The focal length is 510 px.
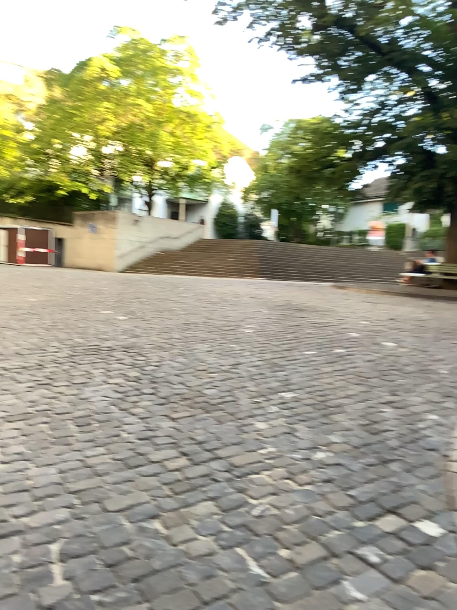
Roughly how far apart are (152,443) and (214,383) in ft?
4.56

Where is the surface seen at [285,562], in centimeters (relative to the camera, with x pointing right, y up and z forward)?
(25, -114, 219)

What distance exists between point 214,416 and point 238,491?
108cm

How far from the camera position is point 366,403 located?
4281mm

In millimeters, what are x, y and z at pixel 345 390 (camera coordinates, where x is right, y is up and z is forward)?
(1064, -836, 4574)

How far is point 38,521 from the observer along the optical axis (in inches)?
92.4

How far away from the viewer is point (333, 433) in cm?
363

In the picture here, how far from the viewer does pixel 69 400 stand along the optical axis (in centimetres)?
398

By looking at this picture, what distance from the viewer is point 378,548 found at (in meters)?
2.34

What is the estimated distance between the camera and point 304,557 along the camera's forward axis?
2.24 meters

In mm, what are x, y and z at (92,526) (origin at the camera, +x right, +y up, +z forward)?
(-623, -1053, 2334)

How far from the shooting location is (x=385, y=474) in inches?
121

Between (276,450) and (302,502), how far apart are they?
63cm

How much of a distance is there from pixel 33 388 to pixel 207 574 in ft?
8.68

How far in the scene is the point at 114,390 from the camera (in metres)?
4.28

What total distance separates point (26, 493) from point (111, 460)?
0.55 m

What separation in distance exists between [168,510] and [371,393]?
256 cm

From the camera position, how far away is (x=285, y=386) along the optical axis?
4.66 m
